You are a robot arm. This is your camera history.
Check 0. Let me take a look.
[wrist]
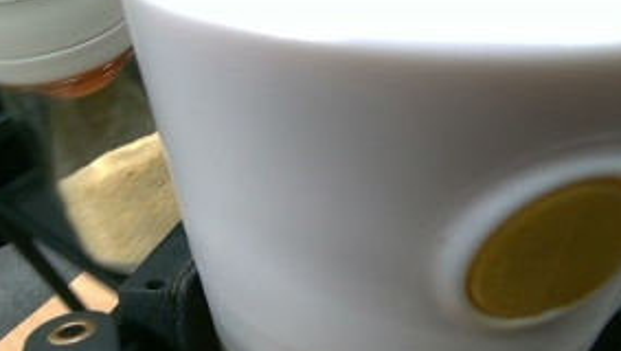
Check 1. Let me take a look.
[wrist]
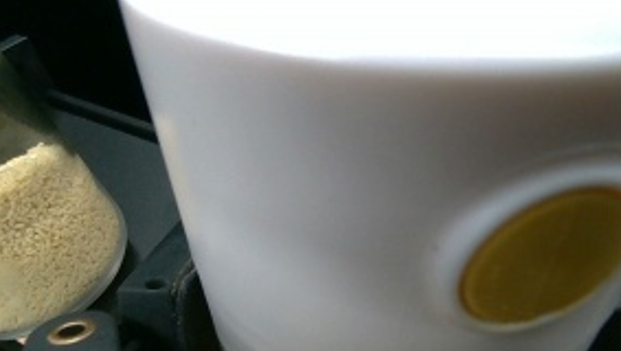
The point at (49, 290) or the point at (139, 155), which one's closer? the point at (49, 290)
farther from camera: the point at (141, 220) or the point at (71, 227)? the point at (141, 220)
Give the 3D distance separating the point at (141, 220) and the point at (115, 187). 29 millimetres
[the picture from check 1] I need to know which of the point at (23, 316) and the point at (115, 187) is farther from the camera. the point at (115, 187)
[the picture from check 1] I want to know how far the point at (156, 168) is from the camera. 226 millimetres
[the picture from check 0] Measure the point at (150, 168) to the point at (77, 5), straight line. 60 millimetres
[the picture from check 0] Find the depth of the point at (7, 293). 1291 millimetres
